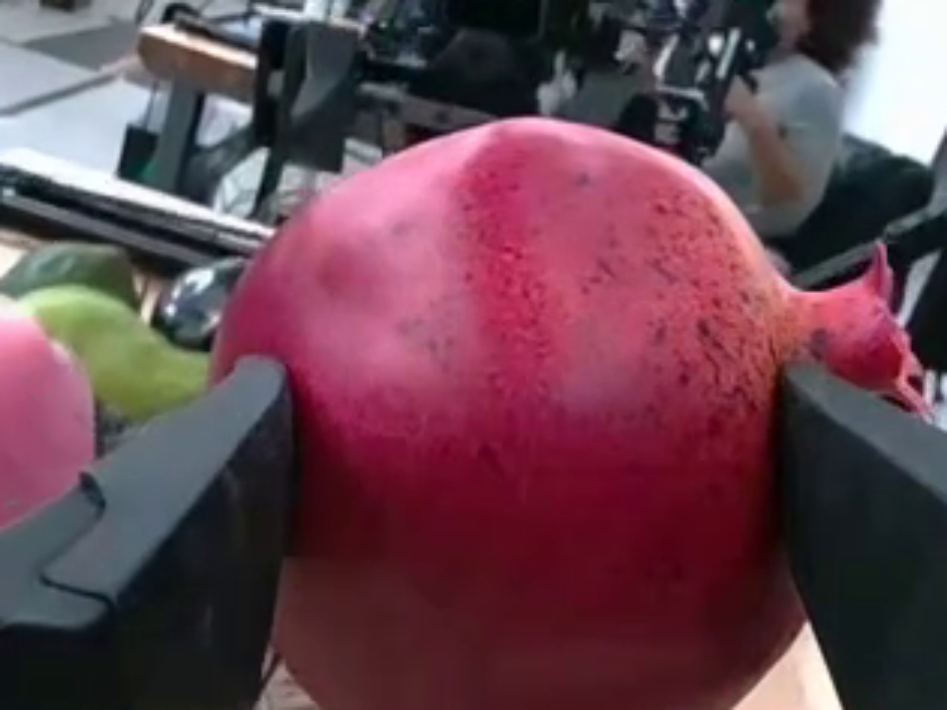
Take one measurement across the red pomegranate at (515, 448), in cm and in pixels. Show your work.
Real span ≈ 6.6 cm
Endpoints: (225, 322), (782, 564)
Span in pixels = √((782 - 225)² + (564 - 322)²) = 607 px
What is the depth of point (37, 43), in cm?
448.8
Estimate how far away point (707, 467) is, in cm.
9.4
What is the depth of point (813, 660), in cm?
51.8
